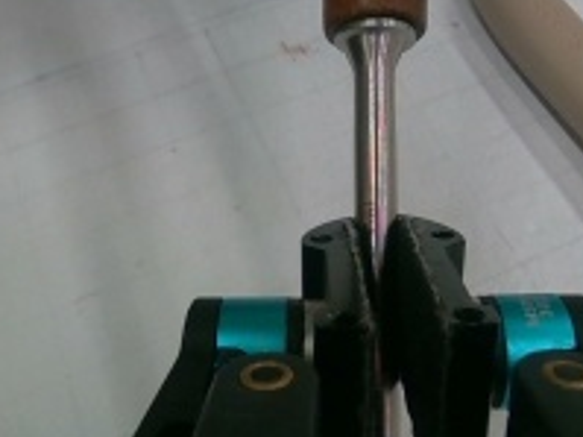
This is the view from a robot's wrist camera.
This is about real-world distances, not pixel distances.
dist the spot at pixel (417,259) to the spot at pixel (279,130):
11.6 cm
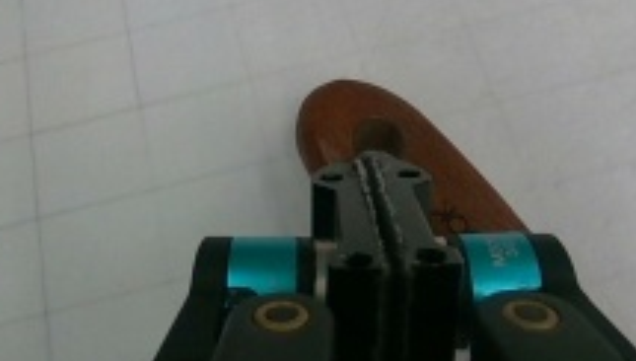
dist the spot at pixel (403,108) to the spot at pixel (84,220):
6.7 cm
